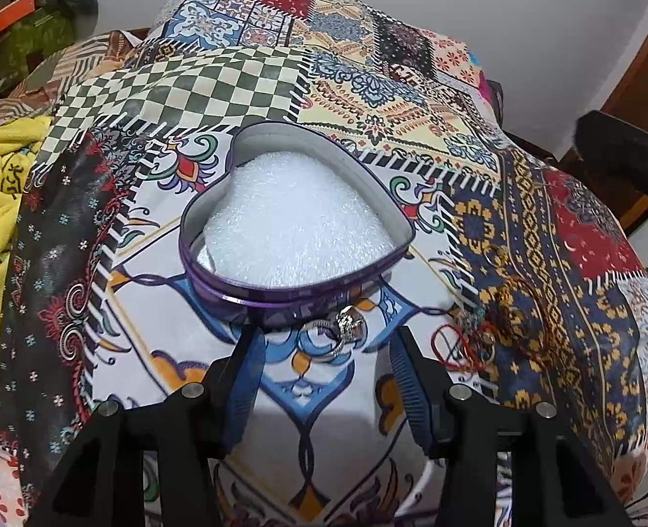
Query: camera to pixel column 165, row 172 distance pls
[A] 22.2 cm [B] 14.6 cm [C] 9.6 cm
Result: [B] 14.6 cm
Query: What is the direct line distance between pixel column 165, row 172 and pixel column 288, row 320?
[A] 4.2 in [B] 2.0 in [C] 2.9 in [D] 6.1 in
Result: [A] 4.2 in
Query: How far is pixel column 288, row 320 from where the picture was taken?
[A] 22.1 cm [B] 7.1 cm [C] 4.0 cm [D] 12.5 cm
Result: [D] 12.5 cm
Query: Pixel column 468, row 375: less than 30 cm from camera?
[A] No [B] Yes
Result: [B] Yes
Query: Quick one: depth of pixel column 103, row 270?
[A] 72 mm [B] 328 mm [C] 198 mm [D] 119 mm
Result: [D] 119 mm
